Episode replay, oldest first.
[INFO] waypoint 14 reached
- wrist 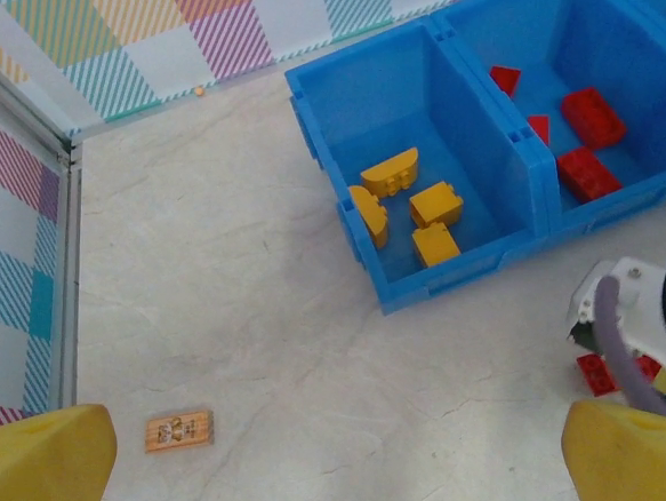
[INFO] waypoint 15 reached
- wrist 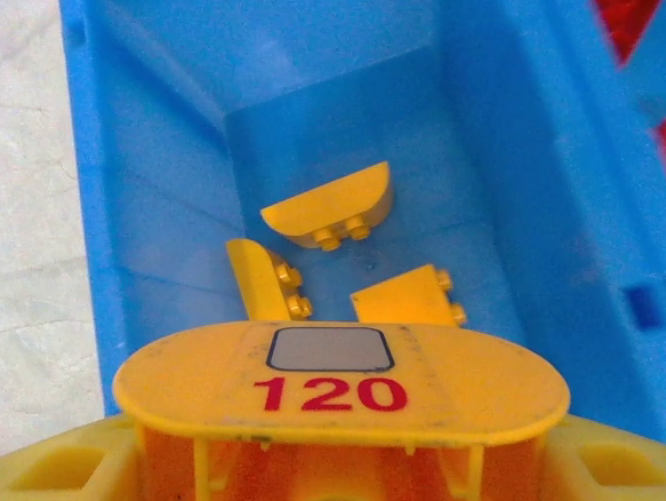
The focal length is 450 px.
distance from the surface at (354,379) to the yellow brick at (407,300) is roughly 0.125 meters
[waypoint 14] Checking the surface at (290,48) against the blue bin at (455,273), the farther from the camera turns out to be the surface at (290,48).
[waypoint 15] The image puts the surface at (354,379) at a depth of 0.071 meters.
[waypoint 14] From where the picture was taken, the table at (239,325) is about 0.448 meters away.
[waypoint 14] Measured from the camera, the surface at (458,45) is 0.412 meters away.
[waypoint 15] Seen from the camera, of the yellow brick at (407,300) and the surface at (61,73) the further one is the surface at (61,73).
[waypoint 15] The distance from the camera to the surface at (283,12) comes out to 0.200 meters.
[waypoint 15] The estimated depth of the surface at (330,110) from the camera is 0.250 meters.
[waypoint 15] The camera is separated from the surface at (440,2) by 0.198 meters.
